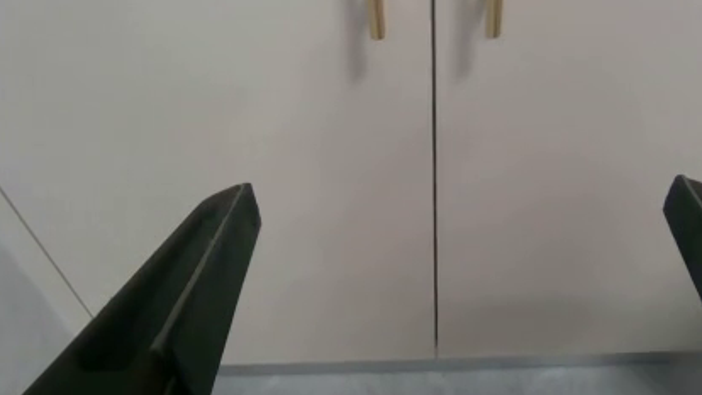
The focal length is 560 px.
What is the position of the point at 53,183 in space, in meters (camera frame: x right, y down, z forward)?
(-0.281, -0.012, 0.573)

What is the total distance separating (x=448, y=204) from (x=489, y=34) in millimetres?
179

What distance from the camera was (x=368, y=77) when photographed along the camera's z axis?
0.463 m

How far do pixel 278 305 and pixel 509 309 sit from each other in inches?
10.48

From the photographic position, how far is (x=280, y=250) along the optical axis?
597 mm

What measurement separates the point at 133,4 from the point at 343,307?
0.369 metres

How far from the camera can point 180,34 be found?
1.497 ft

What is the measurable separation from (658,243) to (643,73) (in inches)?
8.07

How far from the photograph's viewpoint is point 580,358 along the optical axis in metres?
0.702

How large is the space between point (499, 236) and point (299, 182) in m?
0.209

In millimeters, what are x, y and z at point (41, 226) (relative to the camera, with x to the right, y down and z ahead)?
(-313, 31, 612)

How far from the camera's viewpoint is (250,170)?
21.12 inches

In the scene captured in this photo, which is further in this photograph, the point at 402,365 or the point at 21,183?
the point at 402,365

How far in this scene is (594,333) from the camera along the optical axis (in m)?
0.637

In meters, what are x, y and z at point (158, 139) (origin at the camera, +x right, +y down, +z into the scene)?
(-0.169, -0.051, 0.526)

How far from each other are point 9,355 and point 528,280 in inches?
21.63

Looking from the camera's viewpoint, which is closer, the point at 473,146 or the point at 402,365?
the point at 473,146

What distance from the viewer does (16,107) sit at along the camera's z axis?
51.8cm

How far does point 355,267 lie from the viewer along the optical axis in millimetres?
600

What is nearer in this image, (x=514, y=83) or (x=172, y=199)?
(x=514, y=83)

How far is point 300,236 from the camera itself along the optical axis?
0.581m

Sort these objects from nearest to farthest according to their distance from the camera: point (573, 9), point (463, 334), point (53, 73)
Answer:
point (573, 9) < point (53, 73) < point (463, 334)

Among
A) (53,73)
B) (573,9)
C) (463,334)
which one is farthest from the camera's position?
(463,334)
